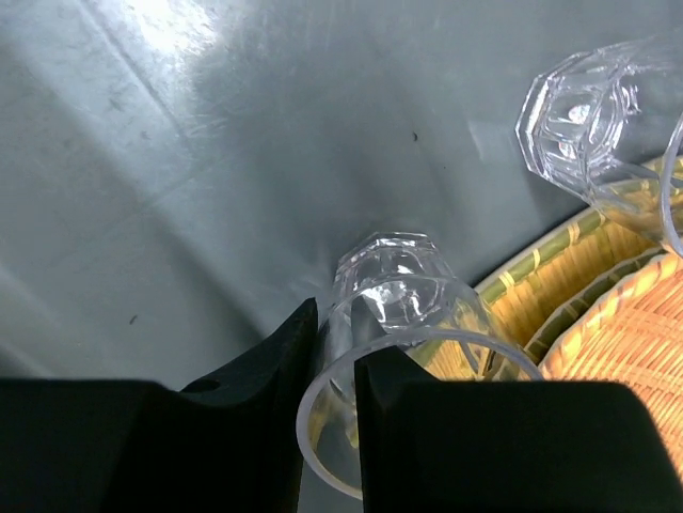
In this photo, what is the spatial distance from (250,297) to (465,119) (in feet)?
0.341

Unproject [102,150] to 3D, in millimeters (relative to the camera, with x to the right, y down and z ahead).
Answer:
(-78, -33, 131)

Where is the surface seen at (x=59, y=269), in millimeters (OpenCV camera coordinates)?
(-100, 6, 142)

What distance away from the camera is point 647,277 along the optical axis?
0.153 m

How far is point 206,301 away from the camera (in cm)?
15.7

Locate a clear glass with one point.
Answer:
[397,280]

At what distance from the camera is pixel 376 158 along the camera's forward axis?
150 mm

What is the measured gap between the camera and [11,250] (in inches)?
5.35

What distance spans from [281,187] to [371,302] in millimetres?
52

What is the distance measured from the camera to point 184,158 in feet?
0.449

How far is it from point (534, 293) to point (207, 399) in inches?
5.70

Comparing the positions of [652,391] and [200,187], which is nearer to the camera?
[200,187]

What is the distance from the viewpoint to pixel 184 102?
131 mm

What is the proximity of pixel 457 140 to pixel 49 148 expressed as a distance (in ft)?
0.442

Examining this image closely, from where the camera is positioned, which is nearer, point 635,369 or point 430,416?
point 430,416

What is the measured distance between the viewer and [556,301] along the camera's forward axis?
0.175m

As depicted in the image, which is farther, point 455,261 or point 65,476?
point 455,261

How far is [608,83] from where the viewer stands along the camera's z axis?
0.156 meters
